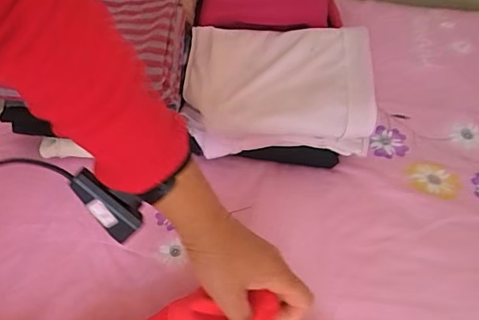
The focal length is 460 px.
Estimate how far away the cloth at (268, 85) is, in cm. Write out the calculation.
Endpoints: (183, 94), (375, 95)
True span ≈ 27.4 cm
Span in the image = √((375 − 183)² + (95 − 94)²) = 192 px
Depth = focal length × true span ÷ span in the image = 460 × 27.4 ÷ 192 = 65.6 cm
